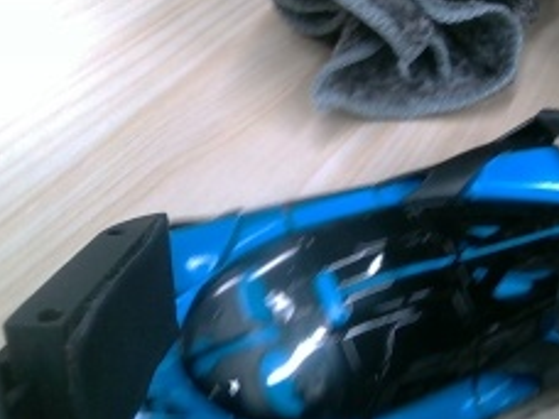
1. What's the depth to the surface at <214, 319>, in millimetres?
The depth is 118mm.
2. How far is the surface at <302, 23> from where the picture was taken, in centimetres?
Approximately 19cm.
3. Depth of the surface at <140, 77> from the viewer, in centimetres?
It's about 19cm away.
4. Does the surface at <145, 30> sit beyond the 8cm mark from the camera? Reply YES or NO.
YES.
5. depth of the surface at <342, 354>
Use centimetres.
Looks like 11cm.
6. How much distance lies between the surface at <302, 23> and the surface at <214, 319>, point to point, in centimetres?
About 12cm apart.
